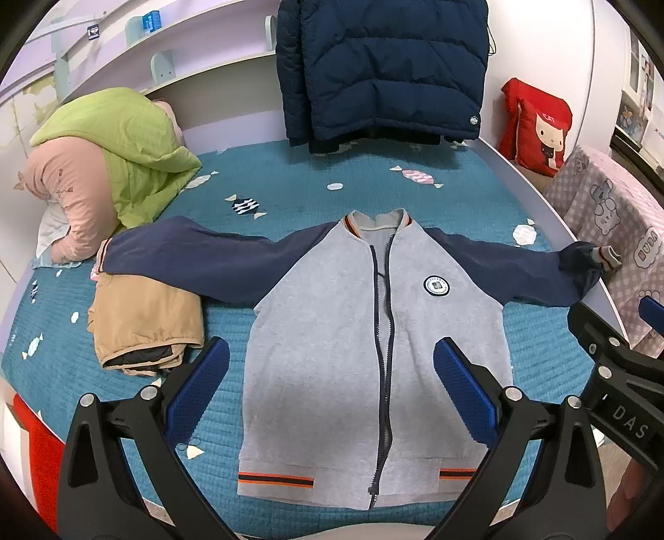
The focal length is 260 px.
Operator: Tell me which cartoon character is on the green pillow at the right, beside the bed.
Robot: The pillow at the right with a cartoon character on it is red, not green, and the character looks like a girl with bangs.
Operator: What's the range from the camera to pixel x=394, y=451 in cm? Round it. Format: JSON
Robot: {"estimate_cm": 27}
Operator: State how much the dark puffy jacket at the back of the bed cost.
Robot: I can't tell what the puffy jacket cost from the photo.
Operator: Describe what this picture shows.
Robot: A grey zip-up jacket with navy sleeves is spread out on a bed with a teal cover, with other clothes and bedding around it and black gripper fingers in the foreground.
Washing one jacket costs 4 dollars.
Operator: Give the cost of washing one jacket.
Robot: 4 dollars
